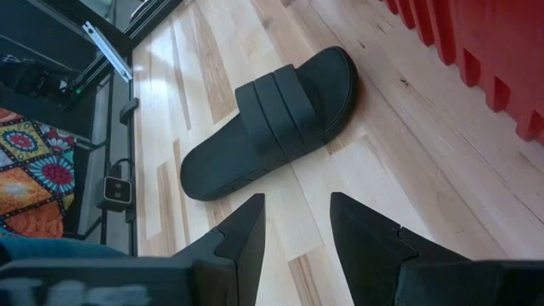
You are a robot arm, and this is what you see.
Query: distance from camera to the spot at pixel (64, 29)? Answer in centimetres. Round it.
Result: Approximately 291 centimetres
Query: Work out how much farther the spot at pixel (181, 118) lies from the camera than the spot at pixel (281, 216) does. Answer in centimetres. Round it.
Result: Approximately 17 centimetres
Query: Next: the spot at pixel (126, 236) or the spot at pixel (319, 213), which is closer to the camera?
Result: The spot at pixel (319, 213)
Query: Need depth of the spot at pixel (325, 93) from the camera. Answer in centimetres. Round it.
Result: Approximately 29 centimetres
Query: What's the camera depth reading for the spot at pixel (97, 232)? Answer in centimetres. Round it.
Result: Approximately 203 centimetres
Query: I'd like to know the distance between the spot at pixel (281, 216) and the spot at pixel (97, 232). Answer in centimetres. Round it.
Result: Approximately 223 centimetres
